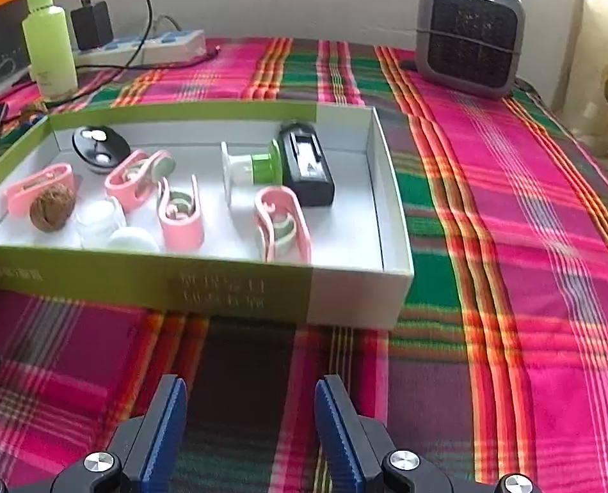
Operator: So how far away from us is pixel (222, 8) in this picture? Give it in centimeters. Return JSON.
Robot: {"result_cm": 55.1}
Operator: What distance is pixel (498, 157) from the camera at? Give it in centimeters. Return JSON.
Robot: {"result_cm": 29.0}
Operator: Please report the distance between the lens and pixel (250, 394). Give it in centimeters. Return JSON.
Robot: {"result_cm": 14.0}
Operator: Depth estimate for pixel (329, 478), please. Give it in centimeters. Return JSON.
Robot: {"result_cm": 11.8}
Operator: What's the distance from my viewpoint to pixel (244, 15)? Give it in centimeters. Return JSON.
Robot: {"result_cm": 55.8}
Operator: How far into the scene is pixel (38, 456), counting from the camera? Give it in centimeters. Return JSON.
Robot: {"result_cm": 10.9}
